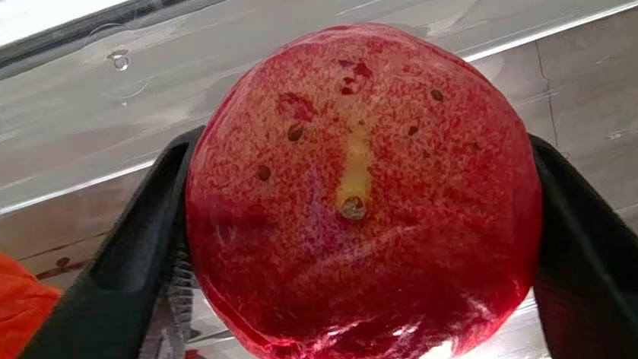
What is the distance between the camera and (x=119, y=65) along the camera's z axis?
0.721ft

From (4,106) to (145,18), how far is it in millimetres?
83

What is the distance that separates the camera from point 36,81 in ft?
0.736

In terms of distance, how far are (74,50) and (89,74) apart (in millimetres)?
12

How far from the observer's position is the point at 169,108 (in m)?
0.223

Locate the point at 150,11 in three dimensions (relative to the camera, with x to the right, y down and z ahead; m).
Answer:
(-0.073, -0.073, 0.211)

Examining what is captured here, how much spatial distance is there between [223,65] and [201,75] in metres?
0.011

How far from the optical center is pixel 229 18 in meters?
0.211

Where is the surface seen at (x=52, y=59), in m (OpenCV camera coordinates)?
(-0.122, -0.055, 0.221)

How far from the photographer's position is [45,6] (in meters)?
0.194

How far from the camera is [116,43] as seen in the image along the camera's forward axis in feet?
0.711

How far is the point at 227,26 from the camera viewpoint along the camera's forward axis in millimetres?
212

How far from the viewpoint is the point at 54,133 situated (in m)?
0.232

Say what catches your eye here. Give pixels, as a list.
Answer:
- red fruit (361, 204)
